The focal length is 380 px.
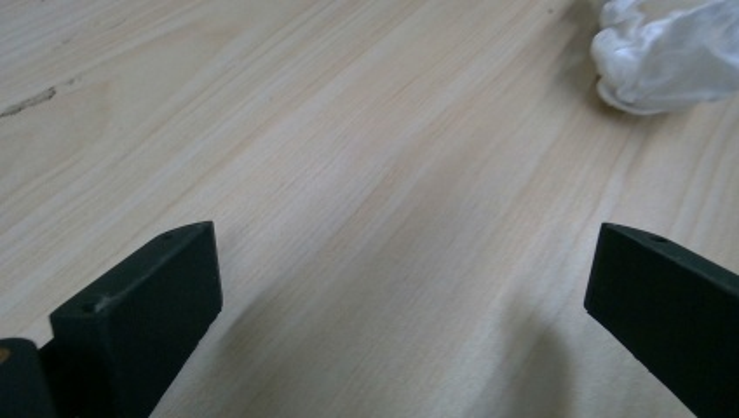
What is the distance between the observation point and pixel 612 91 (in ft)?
0.448

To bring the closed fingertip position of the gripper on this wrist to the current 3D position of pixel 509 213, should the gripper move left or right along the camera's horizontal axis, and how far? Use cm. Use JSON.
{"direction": "right", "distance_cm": 3.7}

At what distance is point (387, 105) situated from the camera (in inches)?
5.73

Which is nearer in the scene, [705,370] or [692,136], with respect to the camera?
[705,370]

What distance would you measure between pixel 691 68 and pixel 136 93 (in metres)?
0.192

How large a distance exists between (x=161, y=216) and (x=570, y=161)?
14.1 centimetres

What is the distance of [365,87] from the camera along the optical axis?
150 mm

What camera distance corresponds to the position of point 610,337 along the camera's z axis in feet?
0.349

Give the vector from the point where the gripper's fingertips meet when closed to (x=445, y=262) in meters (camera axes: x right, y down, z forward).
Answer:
(0.014, 0.009, 0.002)

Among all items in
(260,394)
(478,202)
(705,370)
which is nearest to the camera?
(705,370)

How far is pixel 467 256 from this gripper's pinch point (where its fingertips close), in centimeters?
2.2

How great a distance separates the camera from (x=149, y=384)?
63mm

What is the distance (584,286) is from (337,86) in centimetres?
11.2

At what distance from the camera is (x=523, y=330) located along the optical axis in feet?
0.351

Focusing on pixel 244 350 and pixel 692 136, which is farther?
pixel 692 136

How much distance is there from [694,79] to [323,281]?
13.2cm

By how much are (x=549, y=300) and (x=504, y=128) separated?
0.065 metres

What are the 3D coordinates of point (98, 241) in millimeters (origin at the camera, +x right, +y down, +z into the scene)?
(-84, 10, 116)

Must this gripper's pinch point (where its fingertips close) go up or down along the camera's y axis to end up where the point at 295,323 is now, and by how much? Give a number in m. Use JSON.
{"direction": "down", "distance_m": 0.025}

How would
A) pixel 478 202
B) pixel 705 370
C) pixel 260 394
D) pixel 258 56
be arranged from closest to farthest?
pixel 705 370, pixel 260 394, pixel 478 202, pixel 258 56

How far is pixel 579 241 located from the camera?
0.394 ft

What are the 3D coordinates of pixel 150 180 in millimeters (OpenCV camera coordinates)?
(-74, -10, 127)

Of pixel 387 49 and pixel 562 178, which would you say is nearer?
pixel 562 178

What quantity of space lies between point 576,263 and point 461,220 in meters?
0.037

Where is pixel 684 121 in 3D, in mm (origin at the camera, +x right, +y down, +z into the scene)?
(122, -34, 146)

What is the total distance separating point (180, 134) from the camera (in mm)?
136

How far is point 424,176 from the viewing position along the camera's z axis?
130mm
